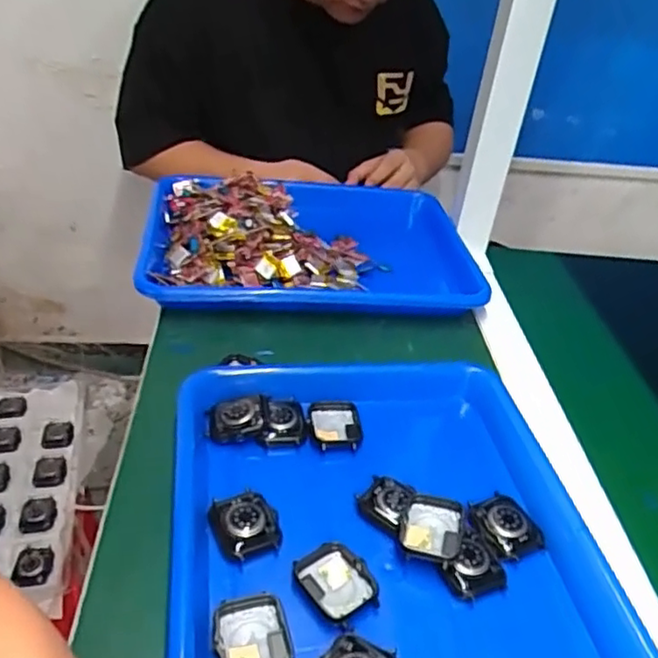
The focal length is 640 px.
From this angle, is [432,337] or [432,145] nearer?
[432,337]

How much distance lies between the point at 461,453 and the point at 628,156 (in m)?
1.133

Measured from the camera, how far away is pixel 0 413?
853mm

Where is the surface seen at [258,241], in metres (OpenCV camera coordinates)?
(-0.067, -0.084, 0.616)

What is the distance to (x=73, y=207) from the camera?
4.202 ft

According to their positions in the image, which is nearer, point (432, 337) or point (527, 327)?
point (432, 337)

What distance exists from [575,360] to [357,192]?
39.3cm

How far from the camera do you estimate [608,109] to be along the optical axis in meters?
1.265

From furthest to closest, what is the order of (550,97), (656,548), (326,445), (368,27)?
(550,97)
(656,548)
(368,27)
(326,445)

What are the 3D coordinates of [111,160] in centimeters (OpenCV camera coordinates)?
(-39.8, -30.8, 117.7)

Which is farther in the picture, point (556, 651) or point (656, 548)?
point (656, 548)

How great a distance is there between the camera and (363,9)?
0.829m

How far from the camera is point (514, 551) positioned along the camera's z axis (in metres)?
0.399

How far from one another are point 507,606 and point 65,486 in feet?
1.850

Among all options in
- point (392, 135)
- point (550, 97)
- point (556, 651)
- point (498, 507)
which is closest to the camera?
point (556, 651)

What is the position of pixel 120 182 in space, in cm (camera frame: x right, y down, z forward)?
(-39.4, -27.7, 121.5)

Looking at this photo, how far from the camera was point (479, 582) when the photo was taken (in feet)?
1.245

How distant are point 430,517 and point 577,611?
0.099 m

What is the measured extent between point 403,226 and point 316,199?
0.369ft

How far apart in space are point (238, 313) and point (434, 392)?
0.656ft

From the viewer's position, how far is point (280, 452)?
0.461 meters

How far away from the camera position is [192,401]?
46.8cm

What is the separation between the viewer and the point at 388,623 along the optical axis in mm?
361
